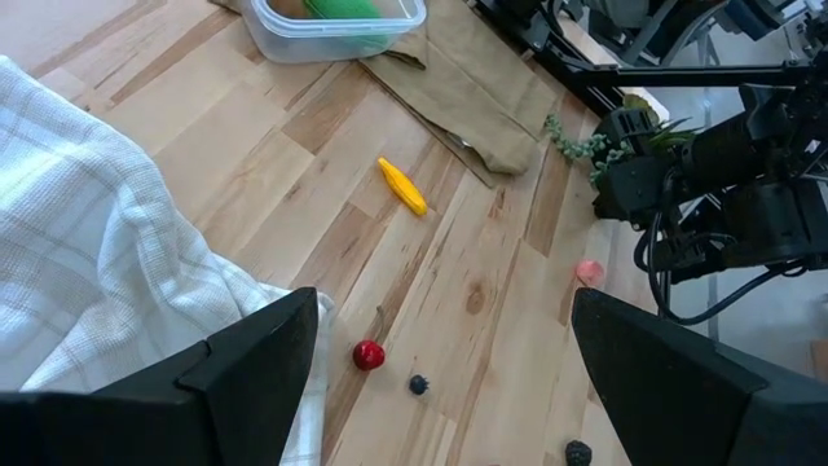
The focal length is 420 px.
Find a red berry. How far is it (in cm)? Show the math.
Location: (369, 356)
Opposite edges: (357, 344), (379, 367)
Apparent span = sqrt((379 - 357)^2 + (367 - 344)^2) = 32 px
Real span ≈ 2.4 cm
Distance from the camera = focal length * real span / apparent span = 420 * 2.4 / 32 = 31.5 cm
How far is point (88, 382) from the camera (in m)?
0.21
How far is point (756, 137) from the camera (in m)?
0.36
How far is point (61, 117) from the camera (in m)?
0.23
